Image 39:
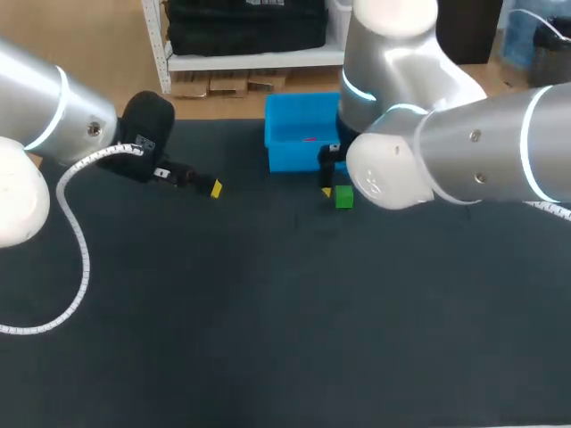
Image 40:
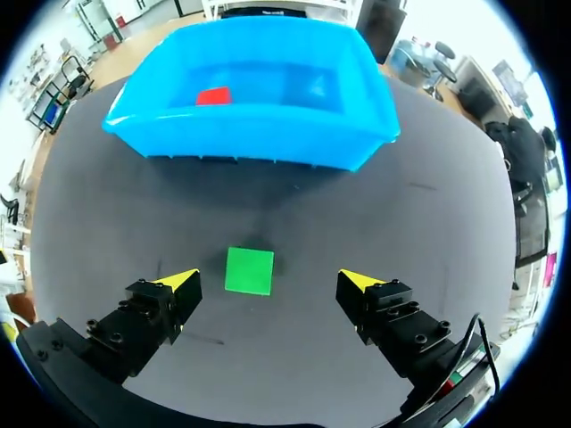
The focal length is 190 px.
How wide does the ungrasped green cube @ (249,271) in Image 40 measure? 3.0 cm
